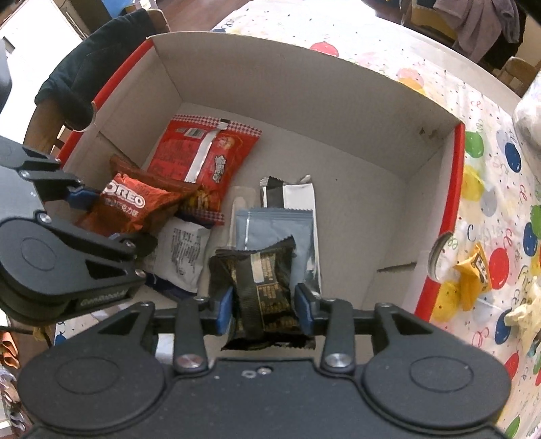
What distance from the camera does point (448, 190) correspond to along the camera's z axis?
122mm

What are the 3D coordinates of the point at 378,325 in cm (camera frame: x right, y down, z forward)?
(3.9, 3.3, 7.7)

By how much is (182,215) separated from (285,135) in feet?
0.425

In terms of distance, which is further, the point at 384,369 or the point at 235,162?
the point at 235,162

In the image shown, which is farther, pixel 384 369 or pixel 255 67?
pixel 255 67

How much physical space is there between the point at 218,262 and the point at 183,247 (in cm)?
8.1

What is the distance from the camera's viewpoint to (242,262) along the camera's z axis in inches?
5.34

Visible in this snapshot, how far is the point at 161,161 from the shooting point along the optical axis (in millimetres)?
216

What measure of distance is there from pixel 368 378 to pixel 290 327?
80 millimetres

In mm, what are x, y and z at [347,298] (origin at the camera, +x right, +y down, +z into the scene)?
(72, 60, 208)

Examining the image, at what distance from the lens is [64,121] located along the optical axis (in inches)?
13.77

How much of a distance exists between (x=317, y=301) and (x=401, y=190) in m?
0.177

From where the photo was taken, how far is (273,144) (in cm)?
24.4

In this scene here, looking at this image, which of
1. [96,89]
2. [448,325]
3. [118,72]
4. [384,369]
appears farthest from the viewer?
[96,89]

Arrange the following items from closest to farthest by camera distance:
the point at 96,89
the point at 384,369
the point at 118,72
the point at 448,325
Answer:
the point at 384,369 < the point at 118,72 < the point at 448,325 < the point at 96,89

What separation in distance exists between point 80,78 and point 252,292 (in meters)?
0.514

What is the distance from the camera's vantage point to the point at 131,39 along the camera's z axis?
352 millimetres

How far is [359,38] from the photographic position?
280mm

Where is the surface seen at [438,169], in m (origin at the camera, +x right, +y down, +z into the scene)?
(0.128, -0.045, 0.151)

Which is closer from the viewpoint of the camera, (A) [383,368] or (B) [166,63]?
(A) [383,368]

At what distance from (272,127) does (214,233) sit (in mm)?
125

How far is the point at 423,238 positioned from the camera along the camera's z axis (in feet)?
0.453

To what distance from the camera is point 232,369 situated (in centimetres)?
5.4
